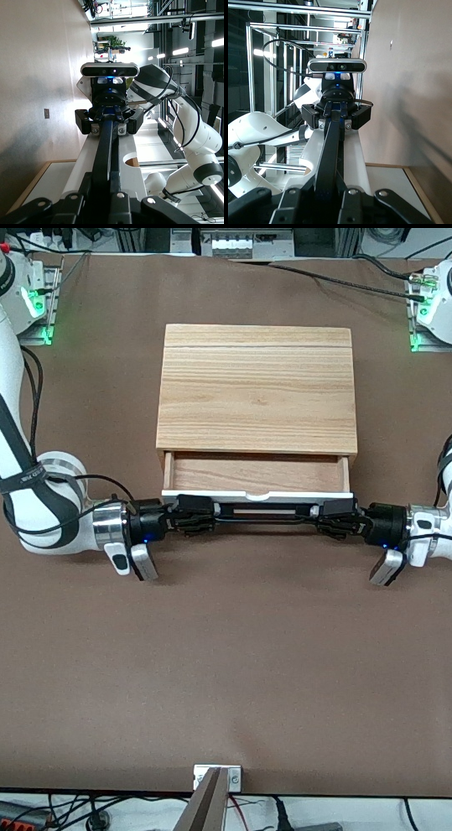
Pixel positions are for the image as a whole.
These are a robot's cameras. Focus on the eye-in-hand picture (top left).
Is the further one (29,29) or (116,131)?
(29,29)

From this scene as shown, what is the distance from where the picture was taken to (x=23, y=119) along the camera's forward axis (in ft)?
1.089

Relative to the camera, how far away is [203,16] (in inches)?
52.21

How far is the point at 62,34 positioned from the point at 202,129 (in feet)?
1.879

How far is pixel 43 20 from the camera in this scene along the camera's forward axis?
1.503 ft

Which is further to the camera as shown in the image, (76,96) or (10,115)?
(76,96)

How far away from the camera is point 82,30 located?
1036 millimetres

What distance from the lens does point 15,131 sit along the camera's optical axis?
30.2 centimetres

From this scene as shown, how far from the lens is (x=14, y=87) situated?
30.7cm

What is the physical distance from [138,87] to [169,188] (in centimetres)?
55.9

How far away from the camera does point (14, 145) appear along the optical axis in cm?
29.5

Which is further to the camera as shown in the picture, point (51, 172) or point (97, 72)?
point (51, 172)

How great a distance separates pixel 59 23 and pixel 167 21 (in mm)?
1046

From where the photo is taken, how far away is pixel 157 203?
4.18 inches

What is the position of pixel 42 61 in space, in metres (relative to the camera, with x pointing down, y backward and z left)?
(-0.120, -0.433, 0.166)

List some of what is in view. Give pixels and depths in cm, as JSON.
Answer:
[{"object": "handle", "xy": [105, 154], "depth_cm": 17.0}]

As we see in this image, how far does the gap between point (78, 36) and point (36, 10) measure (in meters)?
0.498

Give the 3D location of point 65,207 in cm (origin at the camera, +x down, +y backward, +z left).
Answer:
(5.6, -10.5, 2.8)
